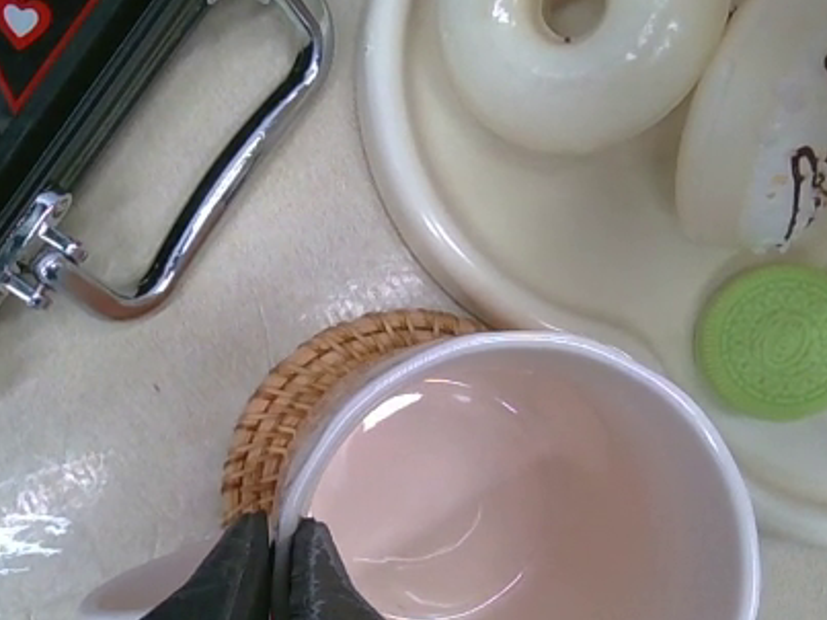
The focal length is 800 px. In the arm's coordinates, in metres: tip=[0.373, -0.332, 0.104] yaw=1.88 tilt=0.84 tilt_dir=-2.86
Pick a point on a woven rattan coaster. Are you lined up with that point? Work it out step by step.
Woven rattan coaster: pixel (282, 403)
Going straight down, the gripper lands at: (283, 485)
Error right in the picture ≈ 0.000 m
Error up in the picture ≈ 0.023 m
Picture right, in the arm's axes = (cos(yaw), sin(yaw)) = (cos(1.88), sin(1.88)) = (-0.304, 0.953)
Picture up, in the arm's axes = (-sin(yaw), cos(yaw)) = (-0.953, -0.304)
Move = error right * picture right + error up * picture up = 0.000 * (-0.304, 0.953) + 0.023 * (-0.953, -0.304) = (-0.022, -0.007) m
New position = tip + move = (0.373, -0.332) + (-0.022, -0.007) = (0.351, -0.339) m
Distance to move = sqrt((-0.022)^2 + (-0.007)^2) = 0.023 m
Lined up (within 0.02 m)? 0.023 >= 0.02, so no
